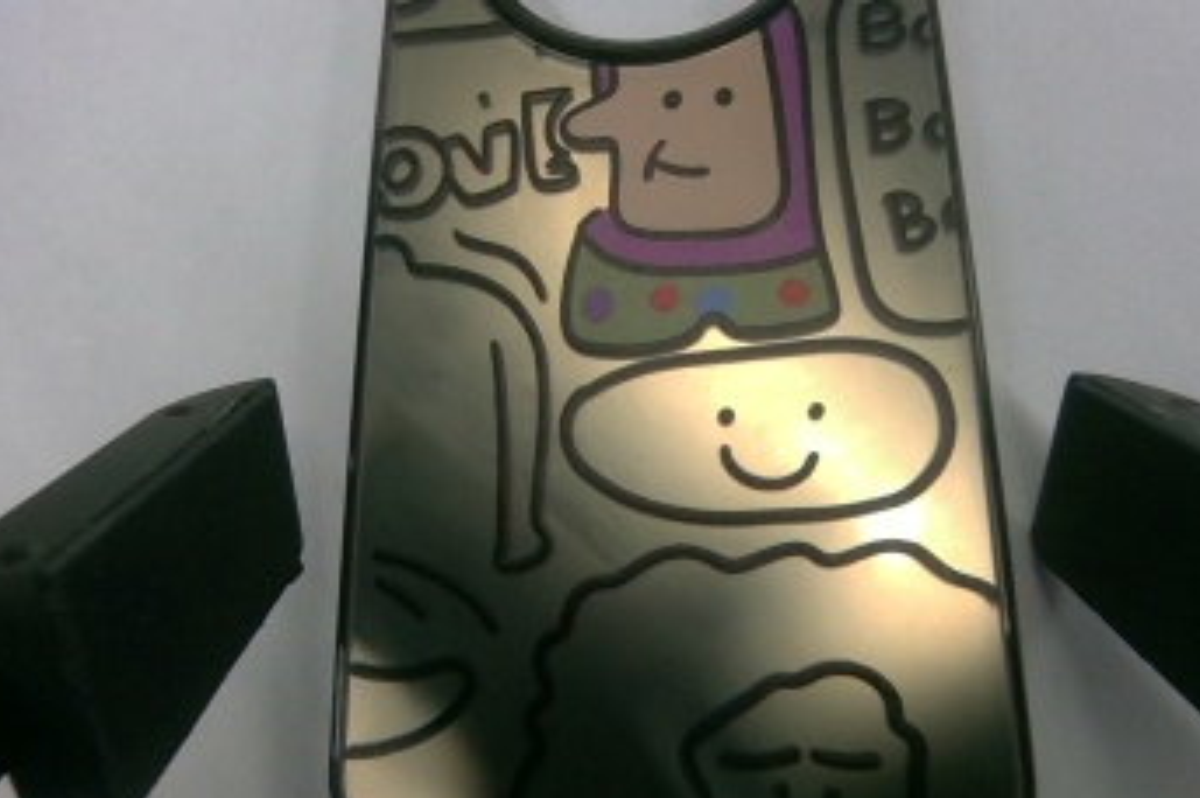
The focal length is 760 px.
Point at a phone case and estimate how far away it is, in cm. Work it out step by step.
Pixel: (676, 603)
Opposite edges: (355, 420), (988, 420)
Size in the image = 988 - 355 = 633 px
Actual size ≈ 7.7 cm
Depth = focal length · actual size / size in the image = 760 · 7.7 / 633 = 9.2 cm
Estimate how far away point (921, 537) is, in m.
0.09
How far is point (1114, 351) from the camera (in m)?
0.10
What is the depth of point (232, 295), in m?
0.12
